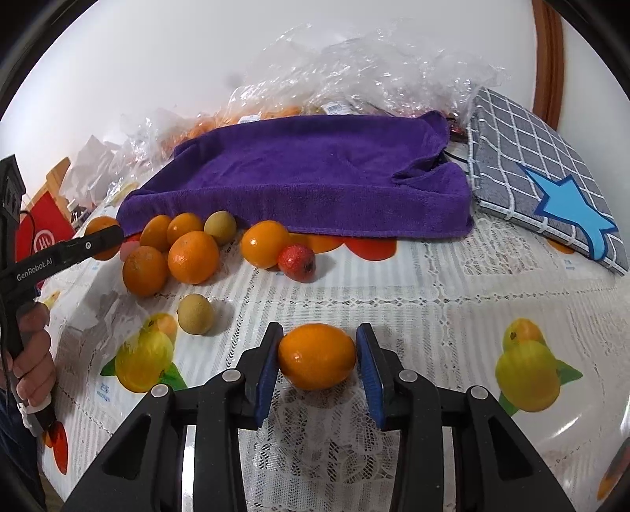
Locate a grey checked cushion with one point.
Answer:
(523, 166)

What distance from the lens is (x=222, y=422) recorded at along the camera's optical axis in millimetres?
53

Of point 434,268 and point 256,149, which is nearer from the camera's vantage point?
point 434,268

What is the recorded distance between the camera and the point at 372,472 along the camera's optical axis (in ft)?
0.249

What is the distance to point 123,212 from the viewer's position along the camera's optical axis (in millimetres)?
209

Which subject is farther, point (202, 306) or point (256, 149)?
point (256, 149)

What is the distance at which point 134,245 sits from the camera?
207 millimetres

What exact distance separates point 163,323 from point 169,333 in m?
0.012

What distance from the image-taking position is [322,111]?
1.060ft

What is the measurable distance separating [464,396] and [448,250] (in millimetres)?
119

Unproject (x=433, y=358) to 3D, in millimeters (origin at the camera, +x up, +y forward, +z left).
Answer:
(-47, 111, -60)

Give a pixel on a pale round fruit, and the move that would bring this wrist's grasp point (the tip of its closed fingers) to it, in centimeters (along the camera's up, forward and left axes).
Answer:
(195, 314), offset (1.0, -0.3, 7.3)

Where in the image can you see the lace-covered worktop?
[414,291]

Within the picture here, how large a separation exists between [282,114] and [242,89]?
0.425 ft

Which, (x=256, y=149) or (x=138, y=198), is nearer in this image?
(x=138, y=198)

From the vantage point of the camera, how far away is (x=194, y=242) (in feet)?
0.497

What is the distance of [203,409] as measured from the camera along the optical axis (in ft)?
0.186

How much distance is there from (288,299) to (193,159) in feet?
0.904

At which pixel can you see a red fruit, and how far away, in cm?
[297, 261], 14.5 cm

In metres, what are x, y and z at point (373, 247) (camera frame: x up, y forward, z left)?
(0.014, 0.169, -0.038)

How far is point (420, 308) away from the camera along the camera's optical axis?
0.132 meters
